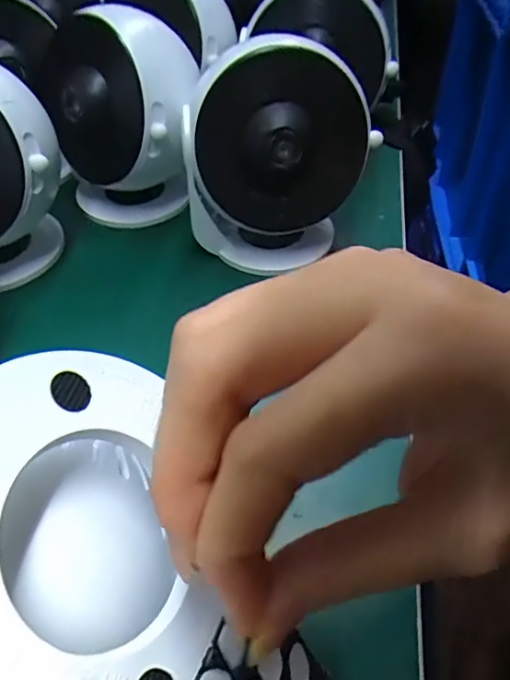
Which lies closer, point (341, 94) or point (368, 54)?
point (341, 94)

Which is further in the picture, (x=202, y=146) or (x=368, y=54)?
(x=368, y=54)

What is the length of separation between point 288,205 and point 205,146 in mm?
57

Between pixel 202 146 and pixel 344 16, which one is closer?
pixel 202 146

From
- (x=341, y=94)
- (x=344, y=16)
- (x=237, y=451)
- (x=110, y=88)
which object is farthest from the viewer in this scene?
(x=344, y=16)

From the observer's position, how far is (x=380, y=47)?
1.203 ft

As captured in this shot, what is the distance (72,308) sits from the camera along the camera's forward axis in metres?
0.39

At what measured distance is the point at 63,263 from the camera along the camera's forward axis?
0.38 m

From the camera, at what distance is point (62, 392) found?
4.82 inches

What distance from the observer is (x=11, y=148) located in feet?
0.91

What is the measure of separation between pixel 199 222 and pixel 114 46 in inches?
4.30

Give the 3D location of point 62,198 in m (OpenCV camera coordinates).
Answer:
(-0.138, -0.101, 0.379)

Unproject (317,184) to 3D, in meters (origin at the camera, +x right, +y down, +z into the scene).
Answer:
(0.036, -0.089, 0.304)

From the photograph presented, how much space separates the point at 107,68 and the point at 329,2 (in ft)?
0.55

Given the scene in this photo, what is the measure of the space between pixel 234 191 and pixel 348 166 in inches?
2.65

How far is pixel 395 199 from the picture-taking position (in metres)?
0.39

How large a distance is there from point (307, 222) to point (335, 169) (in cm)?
3.5

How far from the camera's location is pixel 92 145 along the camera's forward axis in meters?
0.35

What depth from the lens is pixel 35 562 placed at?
0.383 ft

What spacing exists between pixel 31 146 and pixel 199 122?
3.58 inches

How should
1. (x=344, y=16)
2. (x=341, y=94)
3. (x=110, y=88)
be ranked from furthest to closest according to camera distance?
(x=344, y=16), (x=110, y=88), (x=341, y=94)

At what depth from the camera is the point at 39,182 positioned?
0.29 meters

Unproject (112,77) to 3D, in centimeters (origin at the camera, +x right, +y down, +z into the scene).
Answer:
(-8.4, -15.5, 31.3)
